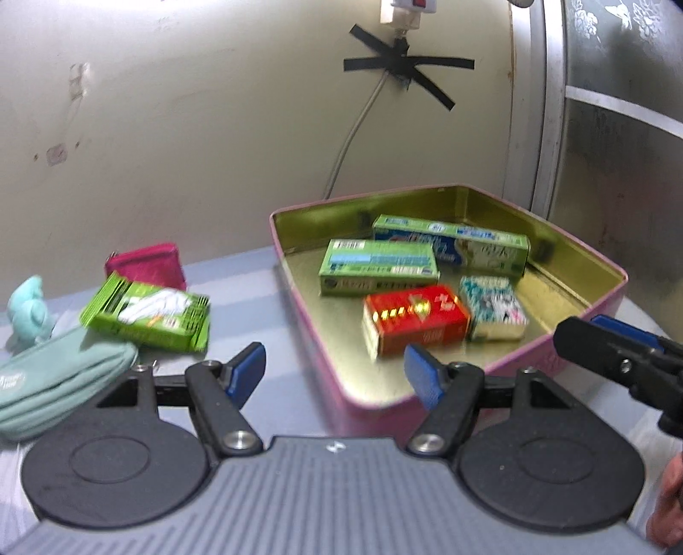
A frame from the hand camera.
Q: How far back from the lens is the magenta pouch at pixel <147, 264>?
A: 33.3 cm
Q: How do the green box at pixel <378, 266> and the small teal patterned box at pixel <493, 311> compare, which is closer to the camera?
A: the small teal patterned box
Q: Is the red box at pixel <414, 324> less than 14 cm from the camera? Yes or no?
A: no
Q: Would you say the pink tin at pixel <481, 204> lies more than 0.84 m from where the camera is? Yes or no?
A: no
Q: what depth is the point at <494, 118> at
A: 48.0 cm
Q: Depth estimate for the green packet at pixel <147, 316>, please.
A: 26.7 cm
